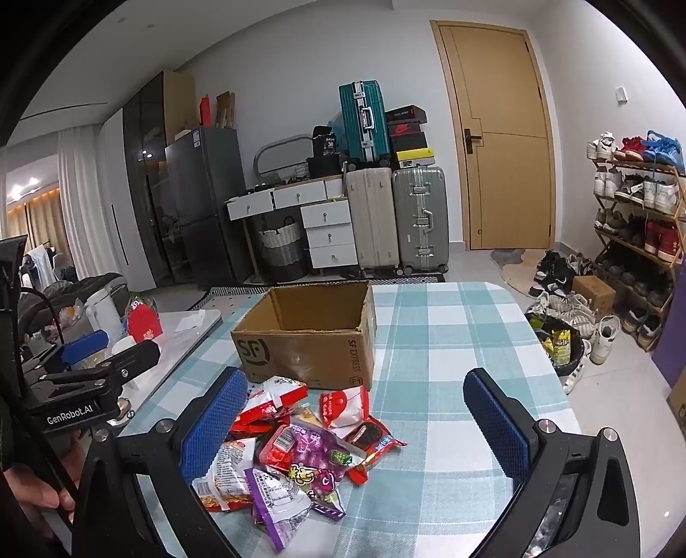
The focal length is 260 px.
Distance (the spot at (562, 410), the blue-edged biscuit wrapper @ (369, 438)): 27 centimetres
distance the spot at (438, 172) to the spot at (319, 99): 157 centimetres
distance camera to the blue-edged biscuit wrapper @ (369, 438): 28 centimetres
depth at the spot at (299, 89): 210 centimetres
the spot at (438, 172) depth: 167 centimetres
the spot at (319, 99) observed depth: 213 centimetres
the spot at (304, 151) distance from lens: 229 centimetres
